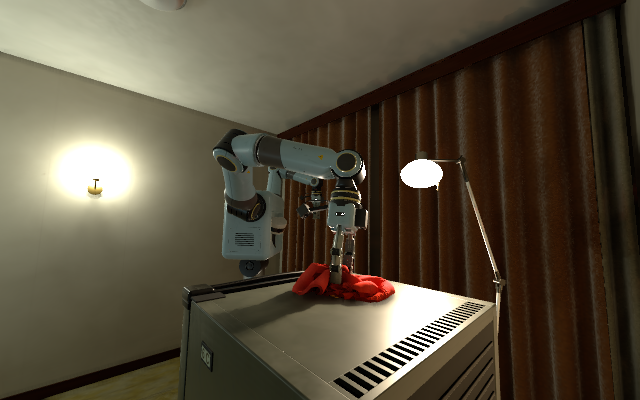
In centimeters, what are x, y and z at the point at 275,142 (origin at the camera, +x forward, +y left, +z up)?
(55.9, 10.1, 13.1)

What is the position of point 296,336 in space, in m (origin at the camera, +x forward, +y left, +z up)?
(0.288, 0.027, -0.160)

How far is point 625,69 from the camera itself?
1220 mm

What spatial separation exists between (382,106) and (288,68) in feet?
2.773

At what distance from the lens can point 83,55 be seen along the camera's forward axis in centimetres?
185.7

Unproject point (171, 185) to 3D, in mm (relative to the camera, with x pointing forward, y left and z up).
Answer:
(2536, 1532, 150)

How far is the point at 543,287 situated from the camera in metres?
1.288

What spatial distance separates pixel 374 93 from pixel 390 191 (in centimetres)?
82.6

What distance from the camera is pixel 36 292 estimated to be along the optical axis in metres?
1.886

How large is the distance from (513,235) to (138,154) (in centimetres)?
304.6

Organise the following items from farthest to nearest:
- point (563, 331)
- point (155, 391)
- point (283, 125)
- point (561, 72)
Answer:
point (283, 125) → point (155, 391) → point (561, 72) → point (563, 331)

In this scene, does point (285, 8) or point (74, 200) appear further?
point (74, 200)

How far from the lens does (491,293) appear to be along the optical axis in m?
1.435

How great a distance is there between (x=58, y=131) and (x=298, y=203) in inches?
83.92

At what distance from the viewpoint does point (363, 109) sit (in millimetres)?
2260

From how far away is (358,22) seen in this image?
1.497 metres

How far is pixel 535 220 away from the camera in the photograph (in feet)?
4.381

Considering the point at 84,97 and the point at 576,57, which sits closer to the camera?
the point at 576,57

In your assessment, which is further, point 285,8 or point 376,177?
point 376,177

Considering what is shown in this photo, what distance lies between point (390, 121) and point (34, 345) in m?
3.259

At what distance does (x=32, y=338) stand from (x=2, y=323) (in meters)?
0.213

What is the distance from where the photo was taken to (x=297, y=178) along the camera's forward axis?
1.567 m

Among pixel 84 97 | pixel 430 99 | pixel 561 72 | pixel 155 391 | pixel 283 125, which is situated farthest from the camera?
pixel 283 125
